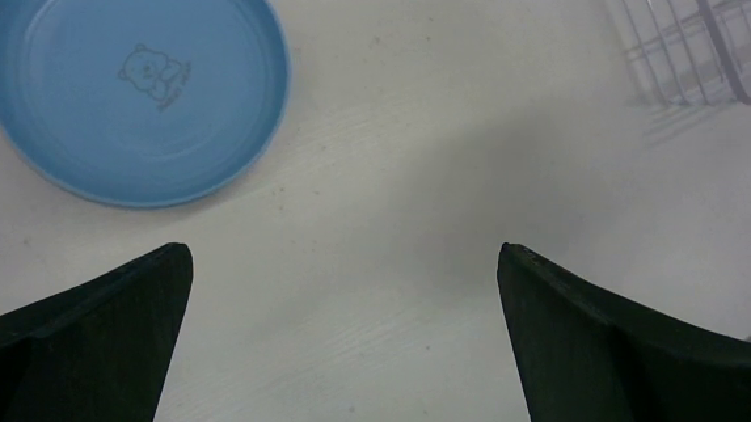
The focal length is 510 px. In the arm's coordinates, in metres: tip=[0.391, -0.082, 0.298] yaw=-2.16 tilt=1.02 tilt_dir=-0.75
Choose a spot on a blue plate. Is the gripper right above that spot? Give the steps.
Blue plate: at (138, 64)
Spot straight below the gripper: (272, 257)
Offset right in the picture: about -0.106 m
Offset up in the picture: about 0.147 m
Picture right, in the arm's axes = (cos(yaw), sin(yaw)) = (cos(-2.16), sin(-2.16)) = (-0.556, -0.831)
Picture up, in the arm's axes = (-sin(yaw), cos(yaw)) = (0.831, -0.556)
Move = offset right * picture right + offset up * picture up = -0.106 * (-0.556, -0.831) + 0.147 * (0.831, -0.556) = (0.181, 0.006) m
Goal = tip + move = (0.391, -0.082) + (0.181, 0.006) = (0.572, -0.076) m
Distance to move = sqrt(0.181^2 + 0.006^2) = 0.181 m
Lined up (within 0.02 m)? 0.181 >= 0.02, so no
